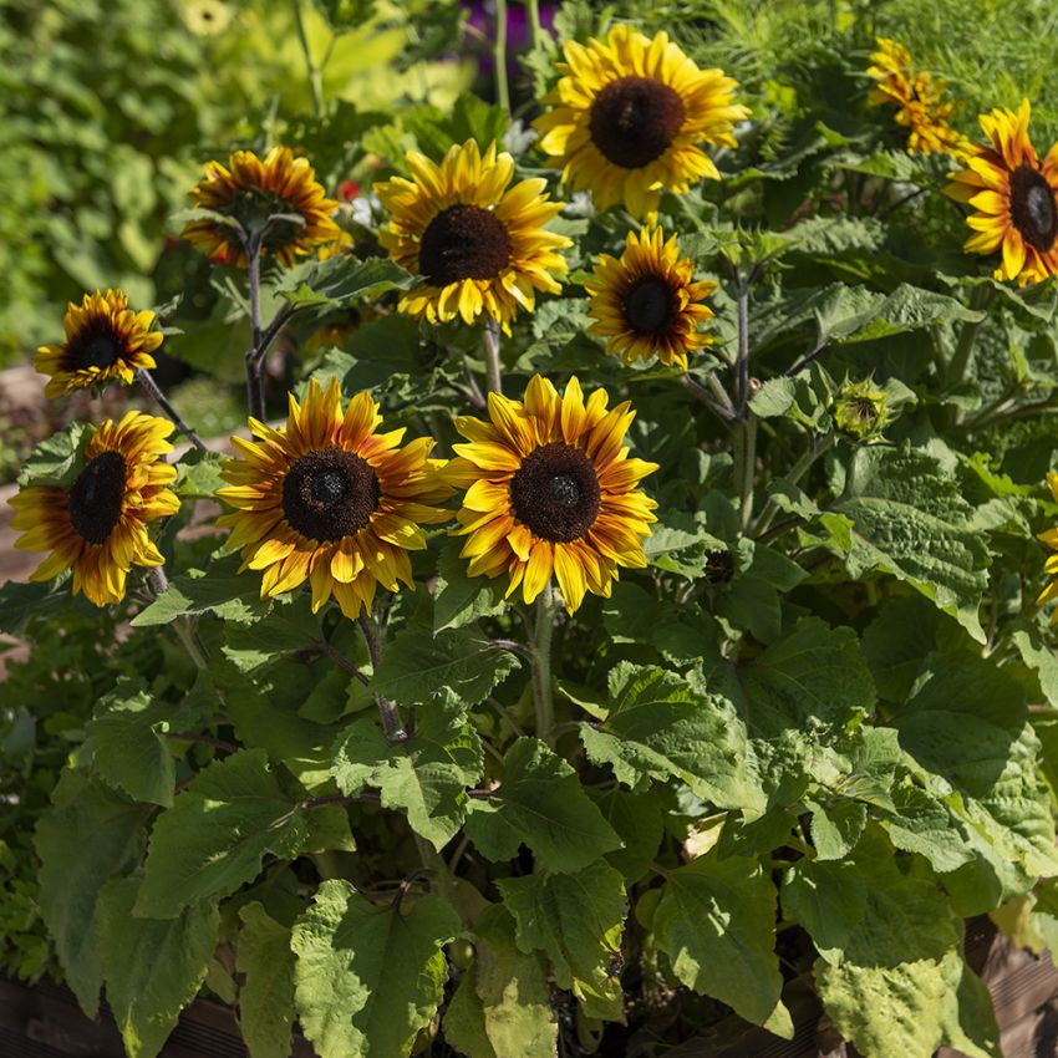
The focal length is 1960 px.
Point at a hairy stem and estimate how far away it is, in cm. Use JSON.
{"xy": [167, 407], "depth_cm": 130.2}
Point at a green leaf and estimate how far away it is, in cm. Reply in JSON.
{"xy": [82, 873], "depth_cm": 130.2}
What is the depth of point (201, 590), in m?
1.152
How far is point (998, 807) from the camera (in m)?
1.259
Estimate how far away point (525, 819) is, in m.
1.189
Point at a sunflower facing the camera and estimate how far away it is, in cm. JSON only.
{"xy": [552, 492], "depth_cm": 107.5}
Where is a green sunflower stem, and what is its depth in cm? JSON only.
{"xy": [544, 664], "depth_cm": 120.7}
